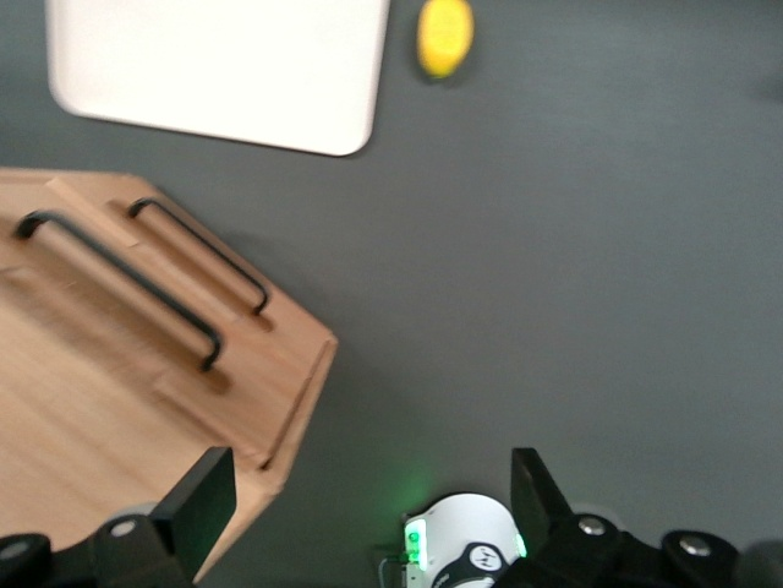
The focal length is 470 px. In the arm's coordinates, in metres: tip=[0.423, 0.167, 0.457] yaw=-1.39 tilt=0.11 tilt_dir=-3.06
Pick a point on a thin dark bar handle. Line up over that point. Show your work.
Thin dark bar handle: at (26, 227)
Where the gripper would land: (394, 248)
Gap right in the picture ≈ -0.257 m
Gap up in the picture ≈ 0.062 m
Picture right, in the arm's axes = (cos(yaw), sin(yaw)) = (cos(-1.39), sin(-1.39)) = (0.180, -0.984)
Picture up, in the arm's axes = (-sin(yaw), cos(yaw)) = (0.984, 0.180)
Move = gap right × picture right + gap up × picture up = -0.257 × (0.180, -0.984) + 0.062 × (0.984, 0.180) = (0.015, 0.264) m
Target = tip + move = (0.423, 0.167) + (0.015, 0.264) = (0.438, 0.431) m
Distance to move = √(0.015² + 0.264²) = 0.264 m
Lined up to begin with (within 0.02 m)? 0.264 ≥ 0.02, so no
